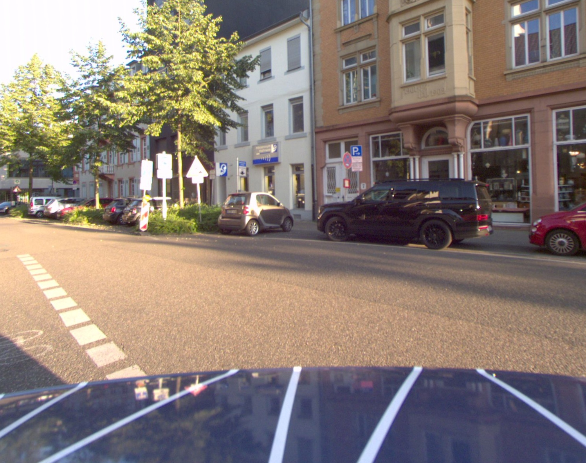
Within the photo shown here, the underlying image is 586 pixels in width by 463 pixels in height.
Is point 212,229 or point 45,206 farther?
point 45,206

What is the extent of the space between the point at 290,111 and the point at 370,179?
607cm

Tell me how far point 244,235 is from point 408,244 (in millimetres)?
6539

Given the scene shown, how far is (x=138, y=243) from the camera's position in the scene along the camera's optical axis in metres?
12.2

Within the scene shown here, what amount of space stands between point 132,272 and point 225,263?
190 cm

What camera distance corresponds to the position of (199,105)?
611 inches

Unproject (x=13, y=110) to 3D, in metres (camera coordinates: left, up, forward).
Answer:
(23.82, 10.34, 29.75)

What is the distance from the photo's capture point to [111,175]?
33687 millimetres

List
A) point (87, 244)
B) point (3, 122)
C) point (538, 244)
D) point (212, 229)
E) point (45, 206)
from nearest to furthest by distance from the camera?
point (538, 244) < point (87, 244) < point (212, 229) < point (45, 206) < point (3, 122)

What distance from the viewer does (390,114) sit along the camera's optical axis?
12874 mm

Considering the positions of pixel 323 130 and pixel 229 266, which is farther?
pixel 323 130

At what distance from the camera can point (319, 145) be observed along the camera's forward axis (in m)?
16.9

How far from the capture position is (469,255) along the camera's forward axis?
8.74 meters

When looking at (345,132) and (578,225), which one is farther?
(345,132)

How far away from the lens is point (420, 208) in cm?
875

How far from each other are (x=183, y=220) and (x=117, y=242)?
272 centimetres

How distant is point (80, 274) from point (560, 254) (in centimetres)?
1012

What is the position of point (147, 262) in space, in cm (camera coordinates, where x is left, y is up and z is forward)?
(338, -69, 847)

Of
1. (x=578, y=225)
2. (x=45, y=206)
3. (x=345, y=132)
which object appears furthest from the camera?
(x=45, y=206)

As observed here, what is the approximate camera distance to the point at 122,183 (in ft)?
111

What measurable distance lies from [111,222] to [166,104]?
836 cm

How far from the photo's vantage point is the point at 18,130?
29.9 meters

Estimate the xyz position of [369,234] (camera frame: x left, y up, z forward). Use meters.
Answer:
(-2.06, -0.06, 9.65)
